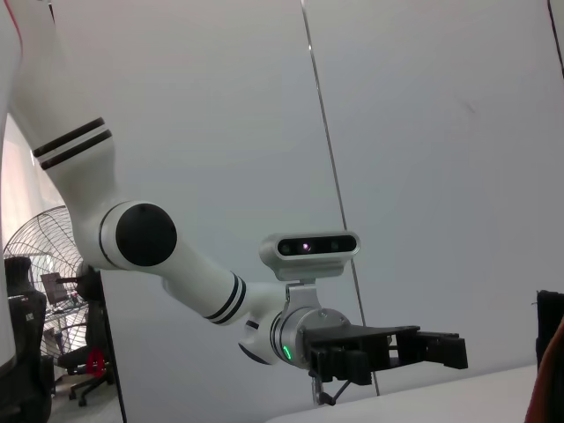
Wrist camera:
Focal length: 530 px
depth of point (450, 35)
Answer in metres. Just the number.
0.804
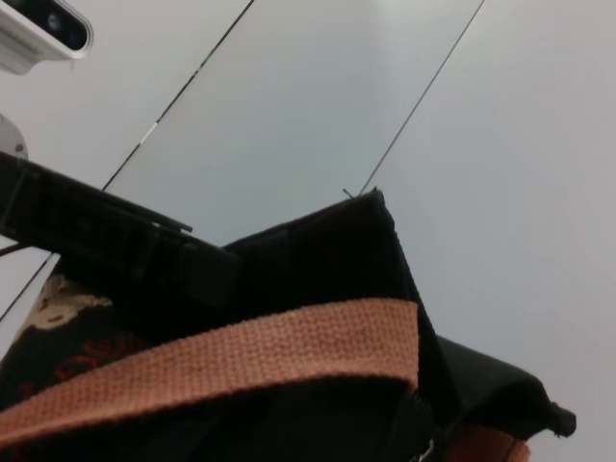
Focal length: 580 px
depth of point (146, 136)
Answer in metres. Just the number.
0.833
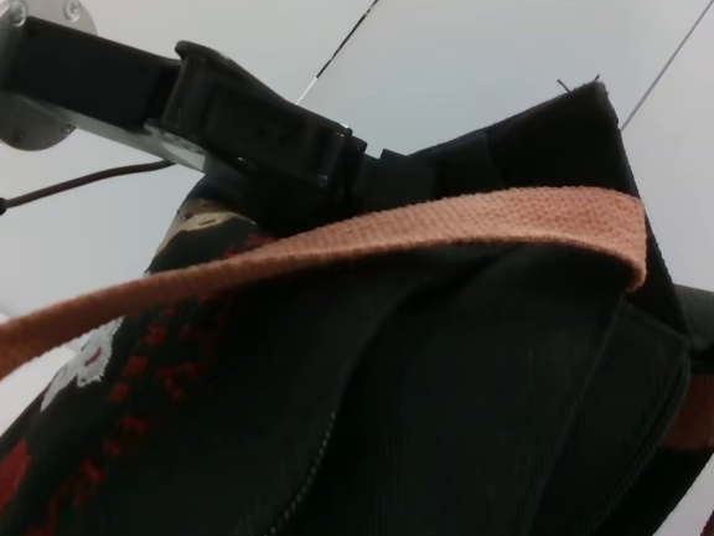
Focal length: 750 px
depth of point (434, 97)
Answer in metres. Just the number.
0.738
